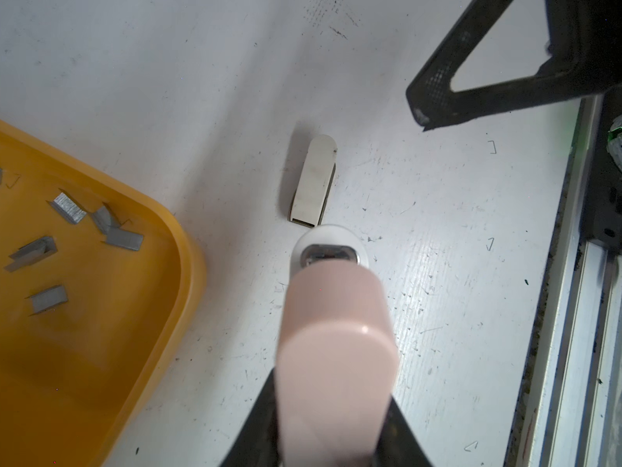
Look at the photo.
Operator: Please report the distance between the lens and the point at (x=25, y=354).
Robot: Around 20.2 cm
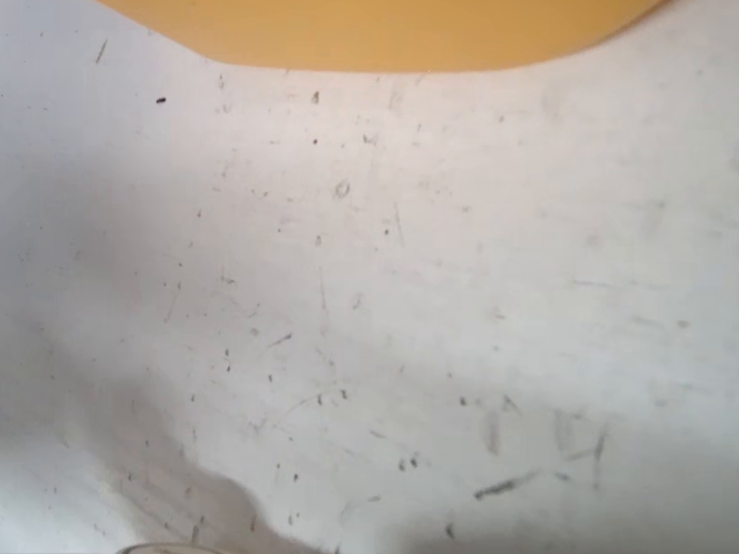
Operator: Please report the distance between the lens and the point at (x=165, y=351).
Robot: Around 15.5 cm
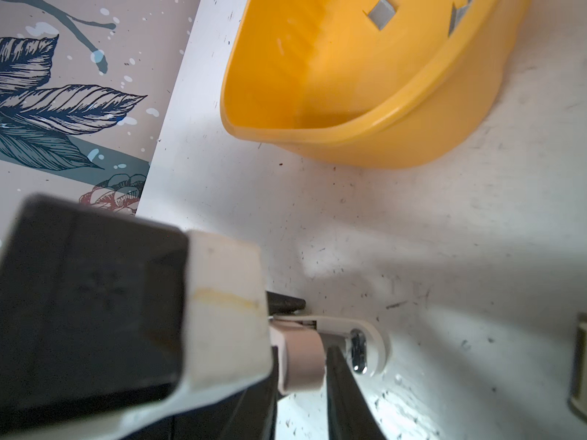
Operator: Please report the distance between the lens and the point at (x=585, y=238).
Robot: Around 8.3 cm
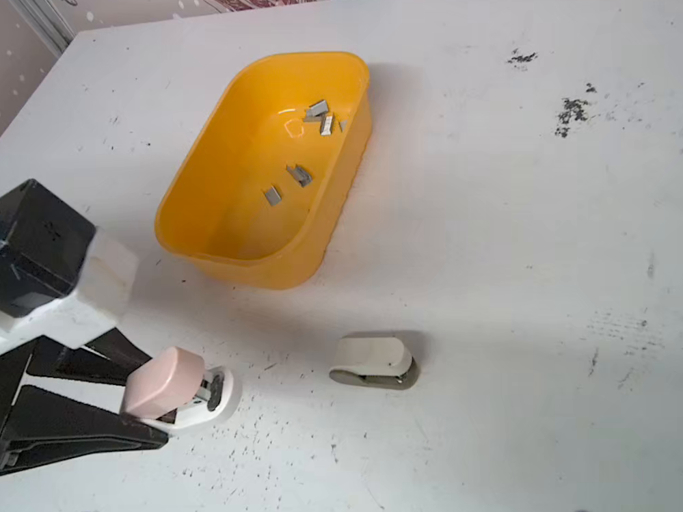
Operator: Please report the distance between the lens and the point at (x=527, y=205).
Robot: Around 40.2 cm
